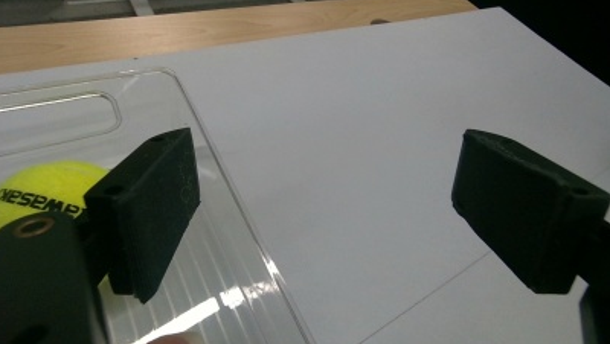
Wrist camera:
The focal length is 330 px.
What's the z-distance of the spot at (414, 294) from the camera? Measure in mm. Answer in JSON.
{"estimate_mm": 225}
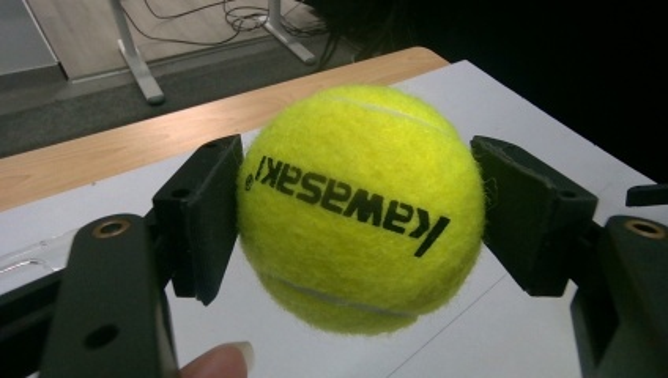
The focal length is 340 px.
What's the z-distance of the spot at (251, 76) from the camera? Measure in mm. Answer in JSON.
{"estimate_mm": 1671}
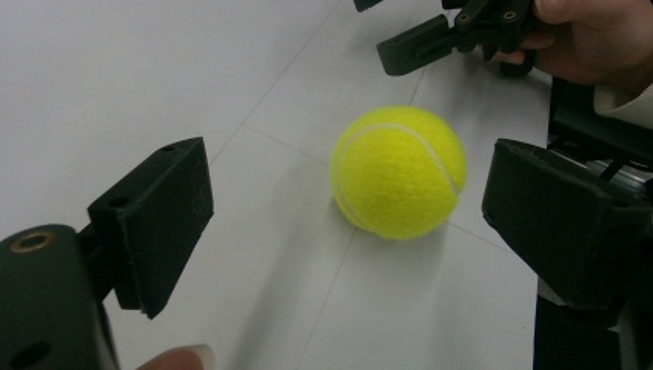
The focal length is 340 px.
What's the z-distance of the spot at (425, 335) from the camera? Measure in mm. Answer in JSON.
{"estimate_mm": 169}
